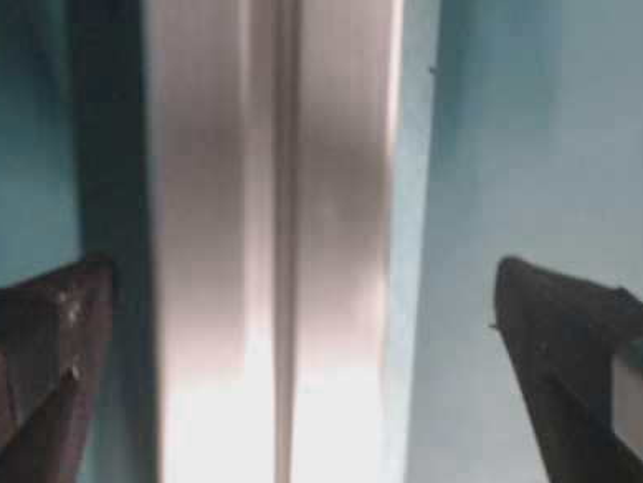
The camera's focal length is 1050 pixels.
Who's farther from the camera here, the surface at (457, 346) or the surface at (316, 298)?
The surface at (457, 346)

Camera distance of the rail seen at (270, 169)? A rough figure will do.
Approximately 136 millimetres

From the camera's viewpoint, is the surface at (91, 93) closer in than the surface at (190, 222)?
No

What's the depth to the surface at (169, 320)? A rough figure will do.
Approximately 141 millimetres

Distance of the surface at (374, 194) from the lens? A rough figure will do.
Approximately 135 millimetres

In this photo, does the surface at (319, 472) lie less than 300 millimetres from the point the shot was taken from?
Yes

